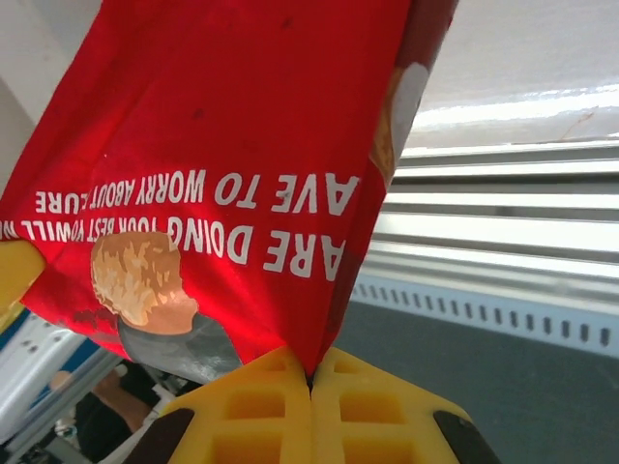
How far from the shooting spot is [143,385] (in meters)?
1.433

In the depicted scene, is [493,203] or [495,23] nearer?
[495,23]

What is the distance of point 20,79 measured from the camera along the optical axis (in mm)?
516

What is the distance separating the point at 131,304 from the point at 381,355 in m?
0.344

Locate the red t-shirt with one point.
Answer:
[233, 164]

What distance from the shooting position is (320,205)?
9.3cm

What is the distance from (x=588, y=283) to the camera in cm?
23.4

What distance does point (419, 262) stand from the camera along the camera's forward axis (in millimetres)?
306

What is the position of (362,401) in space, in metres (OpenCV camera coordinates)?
(0.010, 0.032, 0.071)

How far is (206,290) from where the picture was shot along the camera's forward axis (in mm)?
113

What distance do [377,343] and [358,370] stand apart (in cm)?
35.6

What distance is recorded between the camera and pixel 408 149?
249 mm

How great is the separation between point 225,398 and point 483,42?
201 millimetres

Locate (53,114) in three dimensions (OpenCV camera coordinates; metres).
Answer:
(-0.124, -0.058, 0.184)

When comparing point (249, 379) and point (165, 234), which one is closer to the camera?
point (249, 379)

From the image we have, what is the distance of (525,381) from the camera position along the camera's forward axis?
12.55 inches

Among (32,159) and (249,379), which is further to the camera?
(32,159)

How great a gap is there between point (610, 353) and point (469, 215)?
0.136 metres
